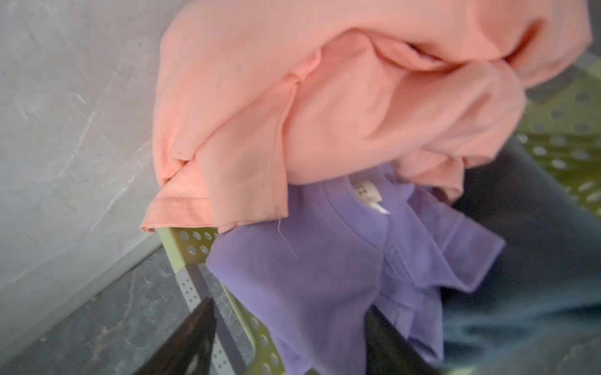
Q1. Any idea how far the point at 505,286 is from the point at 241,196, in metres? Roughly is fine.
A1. roughly 0.13m

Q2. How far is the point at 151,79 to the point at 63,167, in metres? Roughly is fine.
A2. roughly 0.10m

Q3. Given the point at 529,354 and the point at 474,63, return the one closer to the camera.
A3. the point at 474,63

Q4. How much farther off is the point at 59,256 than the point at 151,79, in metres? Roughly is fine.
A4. roughly 0.09m

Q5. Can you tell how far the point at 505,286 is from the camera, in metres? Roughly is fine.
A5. roughly 0.09m

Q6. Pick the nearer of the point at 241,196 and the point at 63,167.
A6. the point at 241,196

